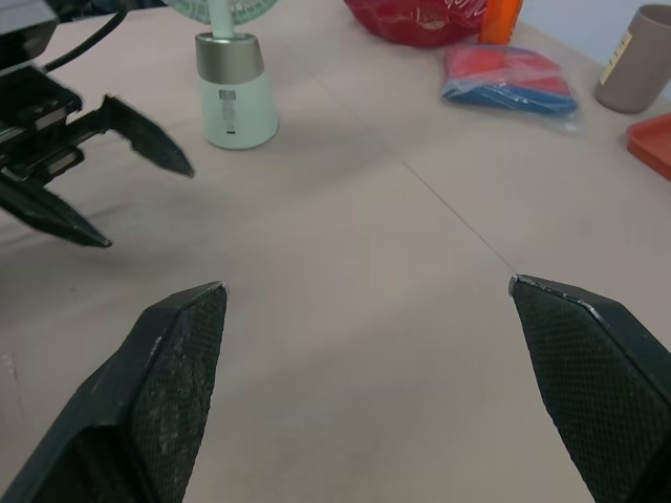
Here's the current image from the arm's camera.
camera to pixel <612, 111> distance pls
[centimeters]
Roughly 49.7 centimeters.
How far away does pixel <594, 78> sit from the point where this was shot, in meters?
Roughly 0.541 meters.
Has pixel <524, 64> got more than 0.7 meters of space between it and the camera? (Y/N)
N.
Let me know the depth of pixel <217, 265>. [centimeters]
Roughly 32.1 centimeters.
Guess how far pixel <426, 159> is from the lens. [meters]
Roughly 0.419 meters.
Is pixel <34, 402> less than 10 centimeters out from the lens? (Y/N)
N.
